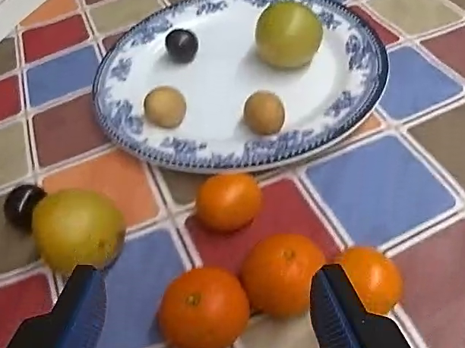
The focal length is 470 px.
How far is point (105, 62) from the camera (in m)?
0.36
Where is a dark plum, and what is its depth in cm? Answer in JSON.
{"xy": [180, 45], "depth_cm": 35.2}
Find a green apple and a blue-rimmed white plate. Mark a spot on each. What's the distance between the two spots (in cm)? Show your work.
Green apple: at (289, 34), depth ≈ 30.7 cm
Blue-rimmed white plate: at (359, 75), depth ≈ 30.7 cm
Offset in the image plane ≈ 5.6 cm
Depth offset = 30.7 − 30.7 = 0.0 cm
Total distance = √(offset in the image plane² + depth offset²) = √(5.6² + 0.0²) = 5.6 cm
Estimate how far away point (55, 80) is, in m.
0.38
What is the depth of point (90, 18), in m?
0.45
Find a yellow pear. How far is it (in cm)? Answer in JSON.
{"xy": [79, 230], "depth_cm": 22.0}
